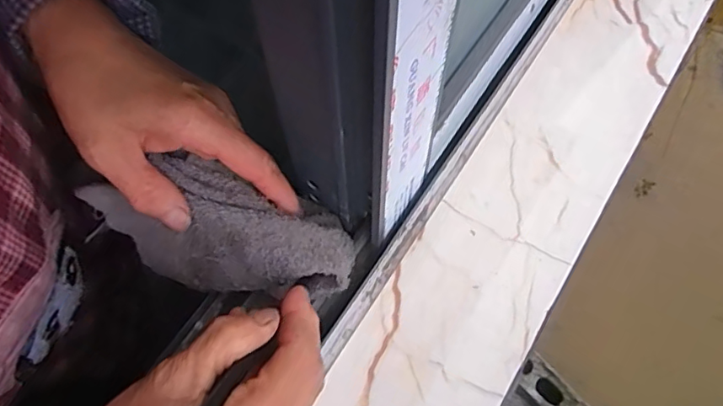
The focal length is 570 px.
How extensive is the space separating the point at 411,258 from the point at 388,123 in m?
0.155

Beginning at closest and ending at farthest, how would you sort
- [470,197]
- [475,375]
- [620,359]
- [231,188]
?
[231,188]
[475,375]
[470,197]
[620,359]

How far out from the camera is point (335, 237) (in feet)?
1.038

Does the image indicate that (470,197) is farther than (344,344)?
Yes

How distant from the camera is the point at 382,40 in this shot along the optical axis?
17.8 cm

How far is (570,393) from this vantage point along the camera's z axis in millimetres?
2403

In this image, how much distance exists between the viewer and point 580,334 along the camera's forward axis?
2.712 metres

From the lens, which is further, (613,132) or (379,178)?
(613,132)

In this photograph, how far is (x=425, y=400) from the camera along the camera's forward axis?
1.076 ft

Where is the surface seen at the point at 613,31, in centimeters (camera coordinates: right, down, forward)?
(19.2, -13.1, 43.5)

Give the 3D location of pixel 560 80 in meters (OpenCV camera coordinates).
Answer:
(0.146, -0.090, 0.417)

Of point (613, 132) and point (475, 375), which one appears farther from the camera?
point (613, 132)

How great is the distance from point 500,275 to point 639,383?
2.595 metres

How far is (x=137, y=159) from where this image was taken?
0.899ft

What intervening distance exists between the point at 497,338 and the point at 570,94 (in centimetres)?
18.7

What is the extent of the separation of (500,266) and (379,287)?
0.256ft

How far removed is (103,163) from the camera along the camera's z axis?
268mm

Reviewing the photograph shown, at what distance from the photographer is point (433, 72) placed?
9.46 inches

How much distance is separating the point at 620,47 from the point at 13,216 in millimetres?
411

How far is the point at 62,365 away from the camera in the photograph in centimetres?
42.3

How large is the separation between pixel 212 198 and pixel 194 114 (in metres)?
0.045

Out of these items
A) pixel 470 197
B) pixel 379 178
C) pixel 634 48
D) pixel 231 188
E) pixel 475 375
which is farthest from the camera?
pixel 634 48

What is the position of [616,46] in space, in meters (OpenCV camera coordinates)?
(0.192, -0.118, 0.429)
